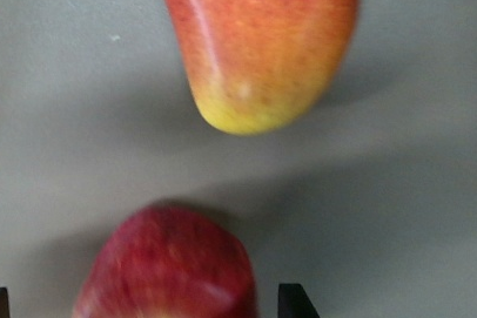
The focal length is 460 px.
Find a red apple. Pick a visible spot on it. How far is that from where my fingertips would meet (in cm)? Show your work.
Where the fingertips would meet: at (146, 295), depth ≈ 16.4 cm
Red apple: at (165, 315), depth ≈ 14.7 cm
Ahead = object depth - fingertip depth = 14.7 - 16.4 = -1.7 cm
Right of the fingertips ≈ 0.7 cm
Down from the fingertips ≈ 0.0 cm
Distance = √(ahead² + right² + down²) = √((-1.7)² + 0.7² + 0.0²) = 1.8 cm
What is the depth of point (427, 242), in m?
0.194
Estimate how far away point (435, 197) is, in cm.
18.9
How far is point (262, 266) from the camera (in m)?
0.204
